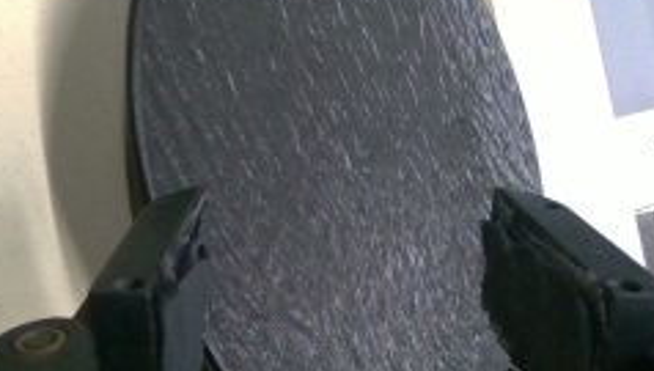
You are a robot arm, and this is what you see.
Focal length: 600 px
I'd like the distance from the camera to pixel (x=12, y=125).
About 124 mm.
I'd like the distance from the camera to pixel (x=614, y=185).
About 469 mm.
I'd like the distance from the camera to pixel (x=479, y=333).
About 222 mm.
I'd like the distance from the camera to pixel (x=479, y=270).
About 235 mm.
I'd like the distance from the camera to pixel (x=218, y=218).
About 138 mm.
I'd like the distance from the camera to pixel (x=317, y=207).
About 174 mm.
